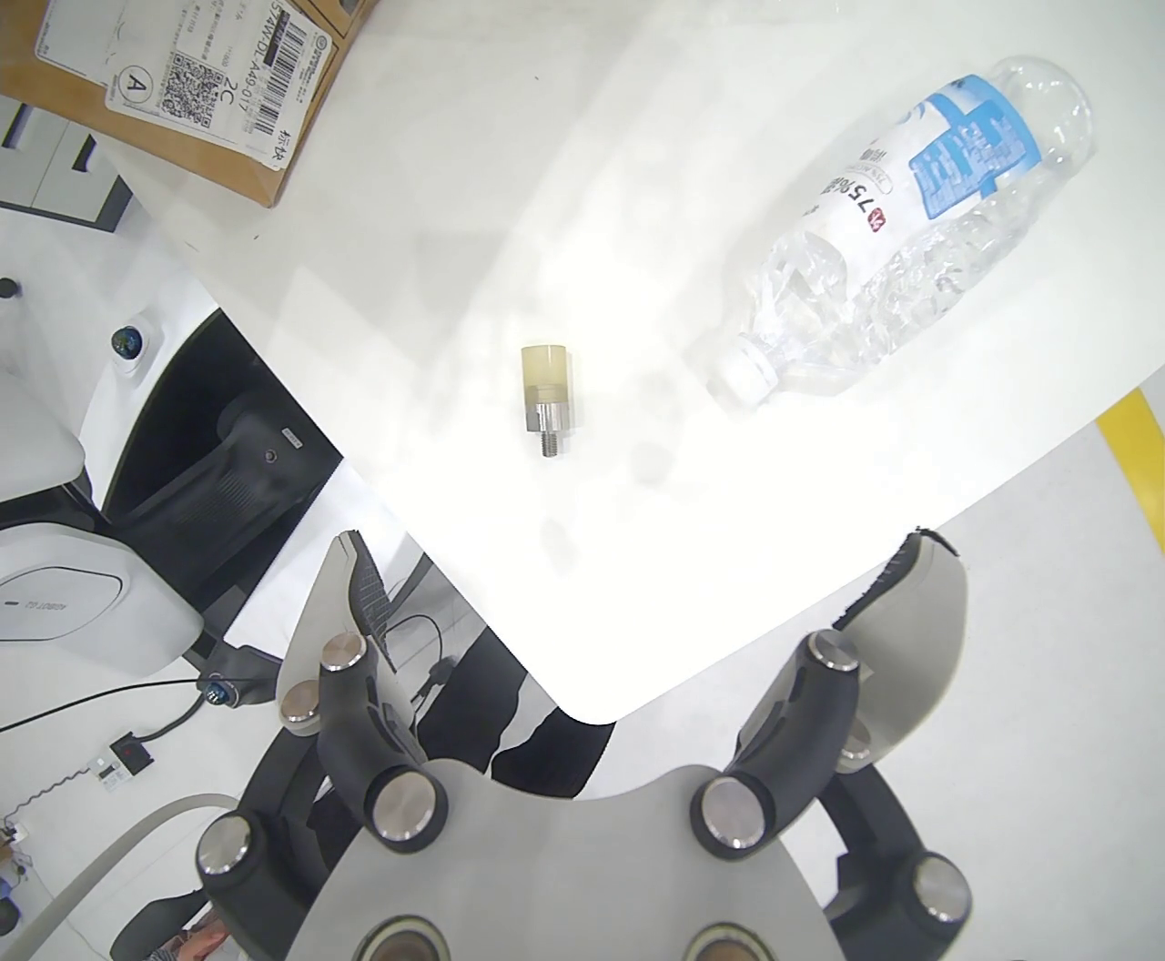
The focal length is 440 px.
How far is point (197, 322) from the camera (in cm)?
57.1
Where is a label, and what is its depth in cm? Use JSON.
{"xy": [944, 158], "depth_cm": 16.0}
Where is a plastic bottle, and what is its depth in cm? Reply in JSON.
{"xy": [936, 201], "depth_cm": 16.8}
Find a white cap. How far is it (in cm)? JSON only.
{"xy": [742, 369], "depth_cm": 20.6}
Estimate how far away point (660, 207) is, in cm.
23.5
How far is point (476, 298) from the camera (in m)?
0.264
